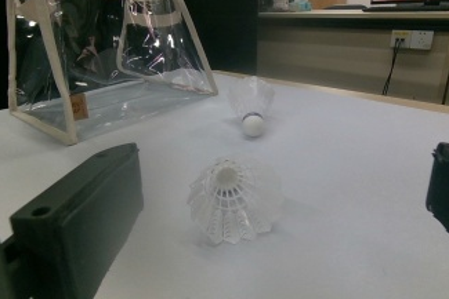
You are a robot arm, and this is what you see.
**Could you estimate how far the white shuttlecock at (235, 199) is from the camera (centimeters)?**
20.6 cm

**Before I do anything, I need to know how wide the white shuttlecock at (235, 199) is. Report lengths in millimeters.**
63 mm

